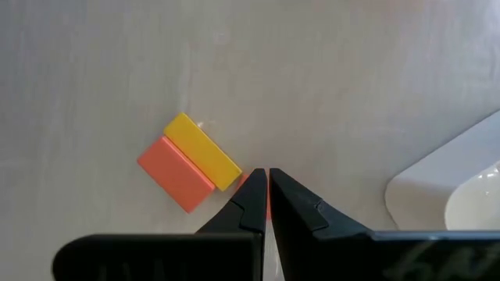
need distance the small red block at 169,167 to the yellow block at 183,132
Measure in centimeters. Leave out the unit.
3.2

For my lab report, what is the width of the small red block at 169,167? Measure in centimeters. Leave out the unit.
3.0

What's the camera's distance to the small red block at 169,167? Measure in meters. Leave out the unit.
0.206

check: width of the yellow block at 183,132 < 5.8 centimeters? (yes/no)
Yes.

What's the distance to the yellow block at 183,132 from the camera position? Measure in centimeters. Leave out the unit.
21.7

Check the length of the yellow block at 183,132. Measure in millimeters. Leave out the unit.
73

